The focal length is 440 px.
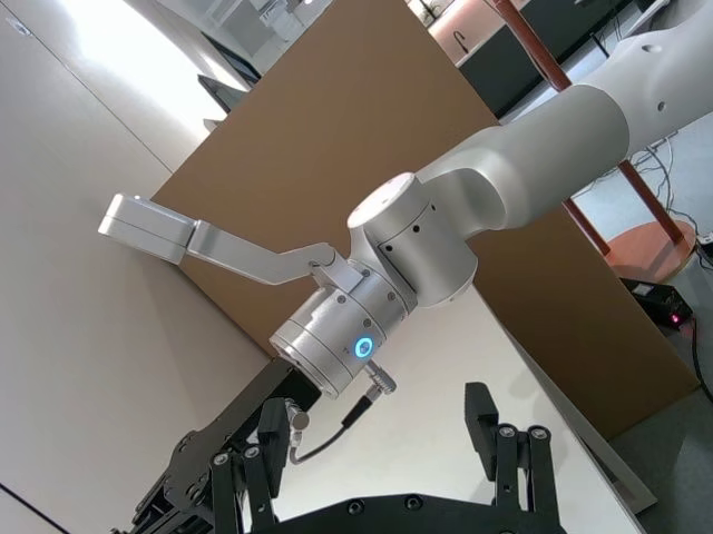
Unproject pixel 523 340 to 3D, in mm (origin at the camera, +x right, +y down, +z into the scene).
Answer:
(368, 180, 978)

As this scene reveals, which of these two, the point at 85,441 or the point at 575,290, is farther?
the point at 575,290

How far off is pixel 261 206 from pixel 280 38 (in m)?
3.010

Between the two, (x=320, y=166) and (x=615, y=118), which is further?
(x=320, y=166)

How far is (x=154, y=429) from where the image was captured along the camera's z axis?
2.157ft

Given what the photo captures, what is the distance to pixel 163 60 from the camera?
192.3 cm

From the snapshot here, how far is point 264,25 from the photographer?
3385 mm

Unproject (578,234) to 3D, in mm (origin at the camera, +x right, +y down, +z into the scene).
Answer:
(449, -53, 890)

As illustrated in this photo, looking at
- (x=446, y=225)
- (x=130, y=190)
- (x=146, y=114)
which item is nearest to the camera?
(x=446, y=225)

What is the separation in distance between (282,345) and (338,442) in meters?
0.449

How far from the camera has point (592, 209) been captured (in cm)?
224.9

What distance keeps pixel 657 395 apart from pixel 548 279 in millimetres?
406

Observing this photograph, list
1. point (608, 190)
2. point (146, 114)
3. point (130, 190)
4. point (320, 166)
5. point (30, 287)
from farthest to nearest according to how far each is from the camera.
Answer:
point (608, 190) → point (146, 114) → point (130, 190) → point (320, 166) → point (30, 287)

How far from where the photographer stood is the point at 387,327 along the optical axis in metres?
0.286

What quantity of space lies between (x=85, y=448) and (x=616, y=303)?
3.253ft

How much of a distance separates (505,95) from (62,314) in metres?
3.364

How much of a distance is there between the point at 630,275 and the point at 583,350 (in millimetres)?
756

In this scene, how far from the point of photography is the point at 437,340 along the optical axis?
72.8 centimetres

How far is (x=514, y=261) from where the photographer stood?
919 millimetres

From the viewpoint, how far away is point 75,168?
94.7cm

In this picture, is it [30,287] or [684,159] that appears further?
[684,159]

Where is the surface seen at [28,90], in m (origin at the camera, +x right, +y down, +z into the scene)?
(-0.765, -0.394, 1.008)

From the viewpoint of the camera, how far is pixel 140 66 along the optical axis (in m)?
1.653
